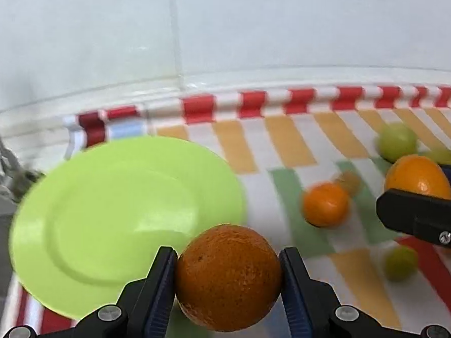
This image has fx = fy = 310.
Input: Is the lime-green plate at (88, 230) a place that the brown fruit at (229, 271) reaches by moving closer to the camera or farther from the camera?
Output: Farther.
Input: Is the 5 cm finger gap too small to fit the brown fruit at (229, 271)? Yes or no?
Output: No.
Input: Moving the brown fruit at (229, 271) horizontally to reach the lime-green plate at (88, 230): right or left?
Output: Left.
